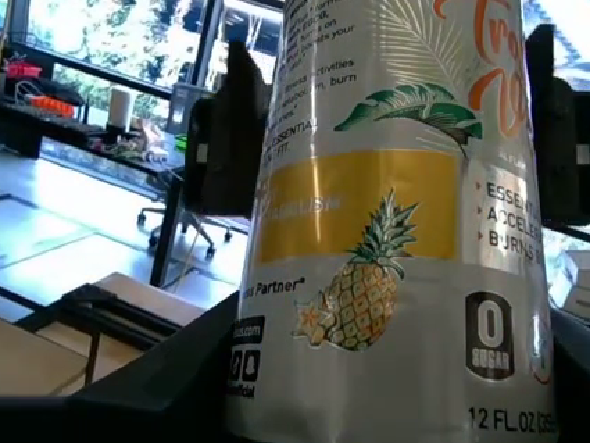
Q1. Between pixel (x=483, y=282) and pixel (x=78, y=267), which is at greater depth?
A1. Pixel (x=78, y=267).

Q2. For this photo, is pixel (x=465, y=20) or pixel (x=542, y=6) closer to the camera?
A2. Pixel (x=465, y=20).

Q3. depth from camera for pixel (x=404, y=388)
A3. Approximately 0.2 feet.

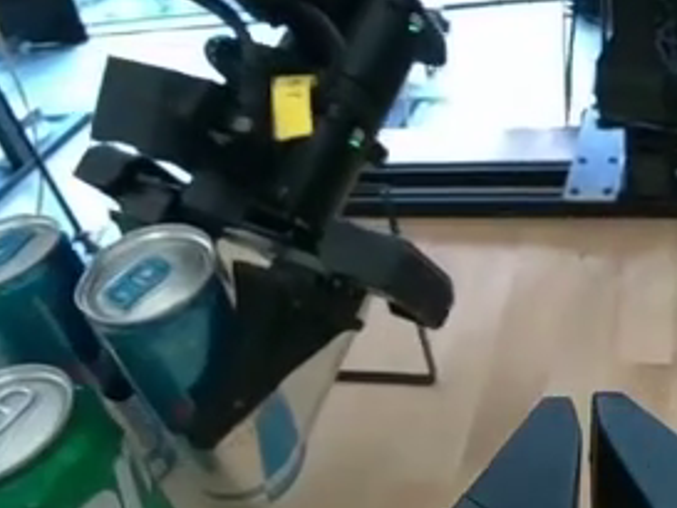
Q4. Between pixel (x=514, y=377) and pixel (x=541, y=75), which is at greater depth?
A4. Pixel (x=541, y=75).

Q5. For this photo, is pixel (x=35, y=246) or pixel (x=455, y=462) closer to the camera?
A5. Pixel (x=35, y=246).

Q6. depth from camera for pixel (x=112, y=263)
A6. Approximately 1.1 feet.

